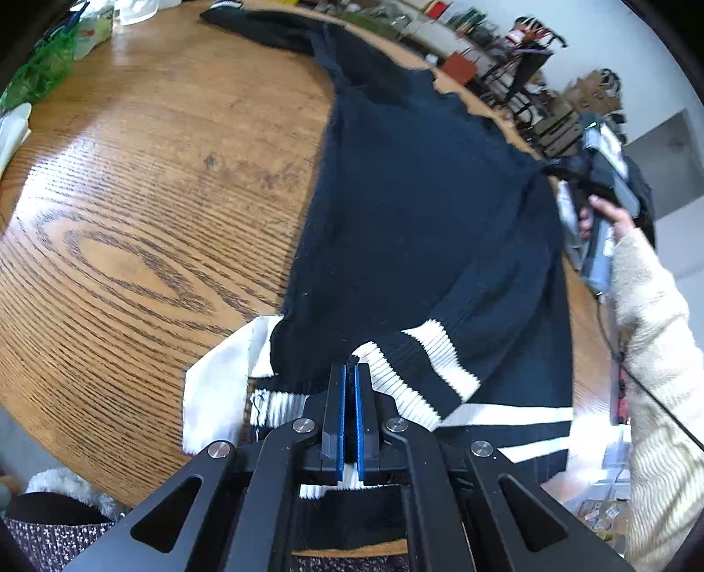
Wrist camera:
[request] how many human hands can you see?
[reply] there's one hand in view.
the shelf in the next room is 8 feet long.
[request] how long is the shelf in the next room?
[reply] 8 feet
[request] Roughly how far is the dark navy knit sweater located at (418, 211) from the surface at (218, 125) in the actual scene? [inches]
[reply] Straight line: 6.4 inches.
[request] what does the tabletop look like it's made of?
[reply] wood
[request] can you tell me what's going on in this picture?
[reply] a dark sweater with white stripes is spread out on a round wooden table, with a gripper in front of it and a person's hand holding a device on the right.
